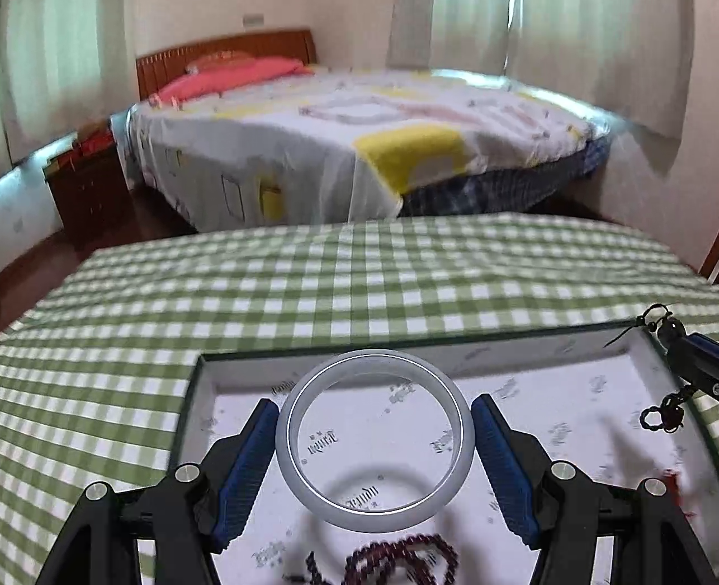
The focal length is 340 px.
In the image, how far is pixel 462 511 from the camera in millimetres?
150

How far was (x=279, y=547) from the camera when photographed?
138 millimetres

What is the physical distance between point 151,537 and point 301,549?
11.1cm

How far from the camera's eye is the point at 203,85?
1.48m

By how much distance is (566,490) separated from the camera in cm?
6.0

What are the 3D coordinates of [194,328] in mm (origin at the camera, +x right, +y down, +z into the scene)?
(-139, 29, 265)

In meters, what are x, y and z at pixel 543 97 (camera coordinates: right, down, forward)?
(0.847, -0.941, 1.254)

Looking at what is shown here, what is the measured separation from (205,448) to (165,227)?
1663 millimetres

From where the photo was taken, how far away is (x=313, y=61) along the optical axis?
228.4 centimetres

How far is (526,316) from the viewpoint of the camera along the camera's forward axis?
256mm

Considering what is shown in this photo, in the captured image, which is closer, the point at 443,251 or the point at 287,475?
the point at 287,475

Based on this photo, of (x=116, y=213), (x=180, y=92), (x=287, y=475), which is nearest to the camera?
(x=287, y=475)

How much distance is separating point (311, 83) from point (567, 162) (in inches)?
40.73

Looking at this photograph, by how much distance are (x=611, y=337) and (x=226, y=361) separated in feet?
0.92

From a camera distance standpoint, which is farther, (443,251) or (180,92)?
(180,92)

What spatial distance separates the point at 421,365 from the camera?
122mm

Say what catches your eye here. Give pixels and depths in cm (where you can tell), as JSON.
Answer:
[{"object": "white-lined tray", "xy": [539, 399], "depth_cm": 20.0}, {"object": "pale bangle", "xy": [374, 439]}]

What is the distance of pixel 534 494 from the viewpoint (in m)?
0.06
